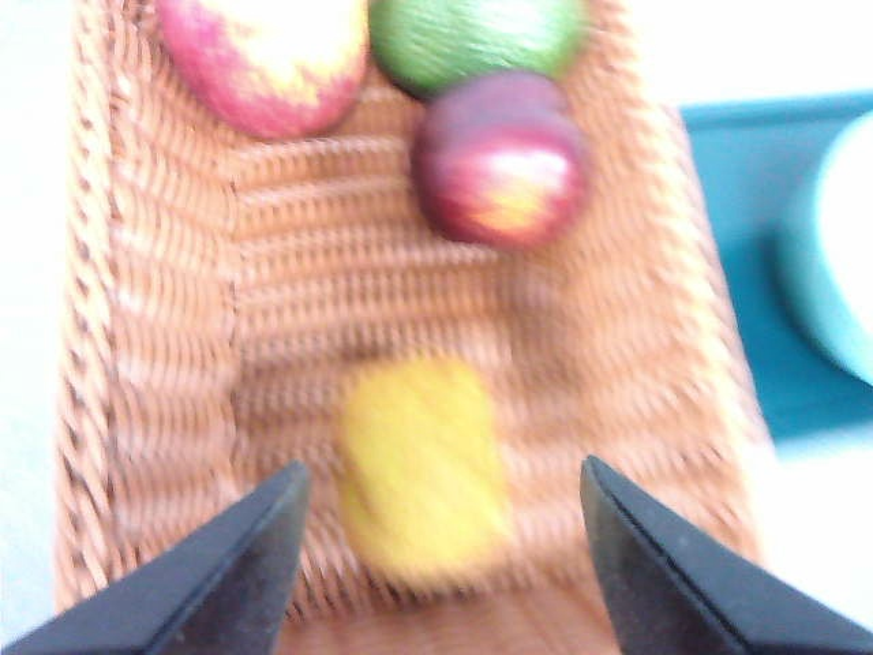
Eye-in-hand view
the dark red fruit at 501,158 offset from gripper (L/R)	Right 17 millimeters.
the small yellowish-brown fruit at 420,471 lateral offset from jaws	Left 9 millimeters.
the streaked apple left or right of hand	Left.
the dark red fruit at 501,158 along-axis distance ahead of gripper	104 millimeters.
remaining fingertip advance to the small yellowish-brown fruit at 420,471	48 millimeters.
L/R offset from the fingertips to the green fruit at 471,34	Right 8 millimeters.
